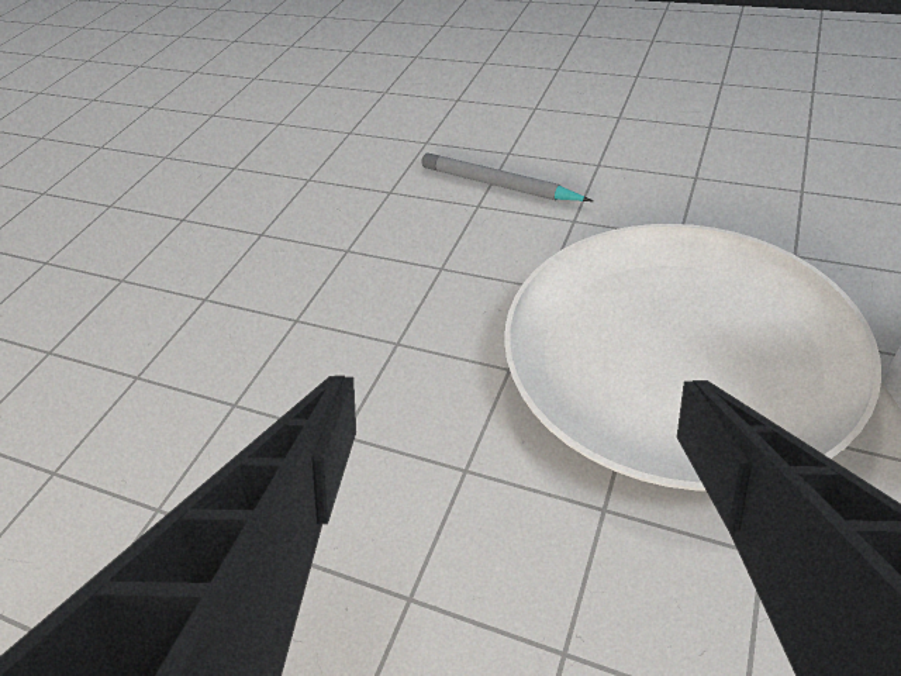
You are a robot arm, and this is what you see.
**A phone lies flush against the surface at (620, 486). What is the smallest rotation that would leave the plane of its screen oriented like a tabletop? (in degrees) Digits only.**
0

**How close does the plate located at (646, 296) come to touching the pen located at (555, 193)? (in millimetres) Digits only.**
41

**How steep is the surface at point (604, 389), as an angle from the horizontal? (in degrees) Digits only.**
0

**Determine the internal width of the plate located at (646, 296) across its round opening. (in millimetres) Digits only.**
140

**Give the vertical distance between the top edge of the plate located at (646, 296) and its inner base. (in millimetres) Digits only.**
12

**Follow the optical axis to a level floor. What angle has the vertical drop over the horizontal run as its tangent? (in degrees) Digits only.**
46

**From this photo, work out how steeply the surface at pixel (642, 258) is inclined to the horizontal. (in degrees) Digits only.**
26

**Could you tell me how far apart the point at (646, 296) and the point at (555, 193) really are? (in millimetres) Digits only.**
88

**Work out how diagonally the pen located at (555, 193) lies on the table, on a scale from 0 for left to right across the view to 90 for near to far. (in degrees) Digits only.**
30

